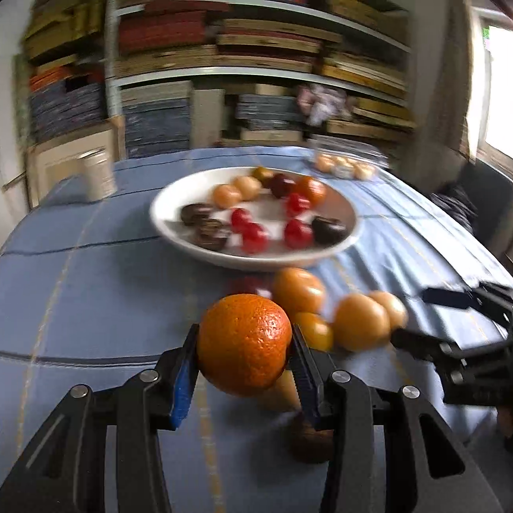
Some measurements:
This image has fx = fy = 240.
Measure the width of the orange fruit at <243, 341> from the image. (Unit: cm) Reply in plain English.
The orange fruit at <243, 341>: about 4cm.
How far is it from the white can at <98, 166> over to the orange fruit at <243, 341> (cm)? Reply in plain English.
Approximately 40cm.
What depth does the camera see the white plate at <195, 188> at (cm)? Reply in plain English.
Maybe 34cm.
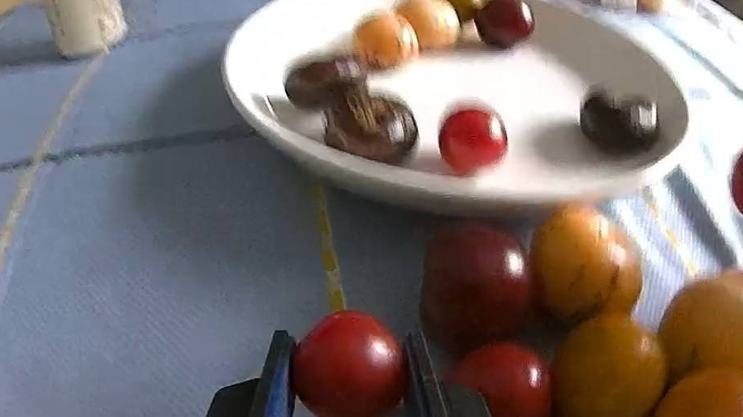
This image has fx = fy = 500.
How far is it from the yellow fruit at <611, 368> over to the red tomato at <348, 368> (cm)? Reply in plain English.
Approximately 8cm.
What depth does the camera see the yellow fruit at <611, 368> at (cm)? Reply in plain English.
Maybe 12cm.
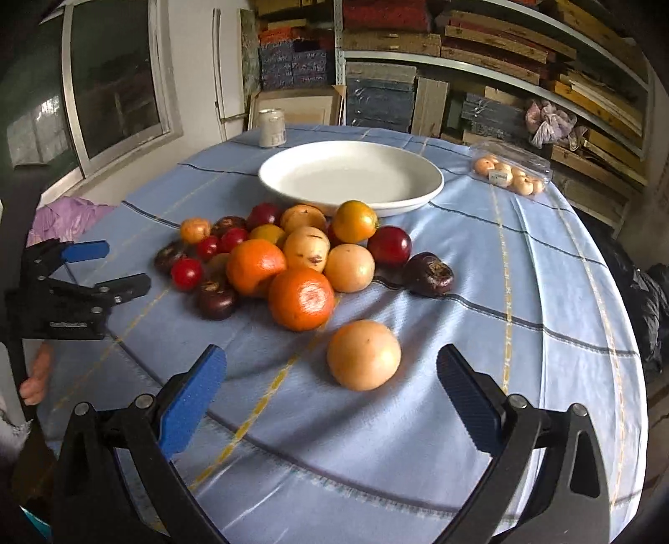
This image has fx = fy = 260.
How far is it from the can at <270, 119> over to the small red tomato at <187, 270> (cm)? Reply in plain English.
Approximately 43cm.
What depth does the camera see the small red tomato at <187, 270> at (cm)? Reply in plain English.
Maybe 21cm.
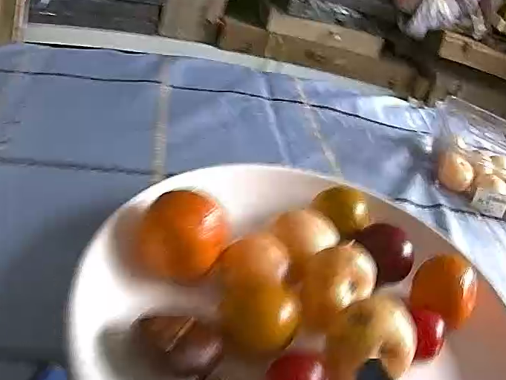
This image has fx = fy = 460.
How far is it from the dark brown fruit at <182, 345> over to the dark red fruit at <385, 241> (cm)? Reply in plain English.
Approximately 15cm.
What depth does the camera see the orange fruit at <182, 234> at (cm)? Reply in plain English.
Maybe 22cm.
